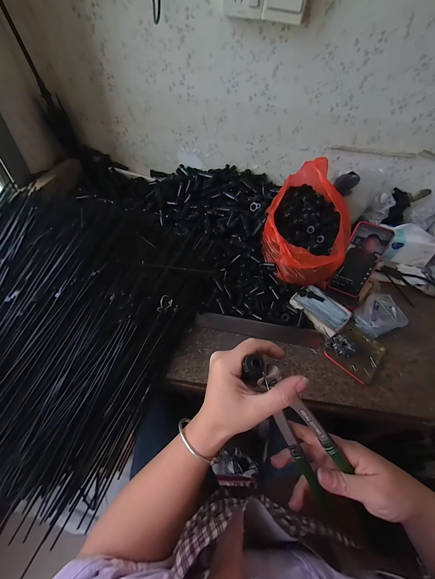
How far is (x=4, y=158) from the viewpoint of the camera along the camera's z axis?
573mm

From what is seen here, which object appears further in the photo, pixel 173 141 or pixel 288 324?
pixel 173 141

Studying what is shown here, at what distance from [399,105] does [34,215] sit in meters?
0.935

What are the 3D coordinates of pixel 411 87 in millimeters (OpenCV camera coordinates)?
(491, -510, 579)

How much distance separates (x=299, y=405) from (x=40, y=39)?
39.34 inches

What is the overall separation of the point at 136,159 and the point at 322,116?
1.938 feet

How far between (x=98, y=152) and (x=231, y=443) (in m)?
1.248

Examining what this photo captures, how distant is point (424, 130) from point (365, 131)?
15.1 centimetres

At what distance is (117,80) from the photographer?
638mm

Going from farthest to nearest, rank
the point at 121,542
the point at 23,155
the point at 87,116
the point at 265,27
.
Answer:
the point at 87,116
the point at 23,155
the point at 265,27
the point at 121,542

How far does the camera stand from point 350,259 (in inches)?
21.24

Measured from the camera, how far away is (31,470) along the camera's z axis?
1.015ft

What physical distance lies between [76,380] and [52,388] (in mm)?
34

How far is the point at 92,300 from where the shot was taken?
1.471ft

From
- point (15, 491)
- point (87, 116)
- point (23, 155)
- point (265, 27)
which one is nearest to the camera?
point (15, 491)

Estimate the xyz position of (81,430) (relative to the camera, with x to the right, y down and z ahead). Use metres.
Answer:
(-0.203, 0.212, 0.343)

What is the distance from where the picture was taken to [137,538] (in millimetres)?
226

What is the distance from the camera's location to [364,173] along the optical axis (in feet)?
2.141

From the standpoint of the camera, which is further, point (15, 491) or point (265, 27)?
point (265, 27)

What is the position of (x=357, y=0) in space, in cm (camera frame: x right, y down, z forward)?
(29.6, -61.0, 48.3)

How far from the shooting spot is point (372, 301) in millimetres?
577

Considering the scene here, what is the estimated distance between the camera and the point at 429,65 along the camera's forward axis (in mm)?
543

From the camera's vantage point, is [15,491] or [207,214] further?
[207,214]
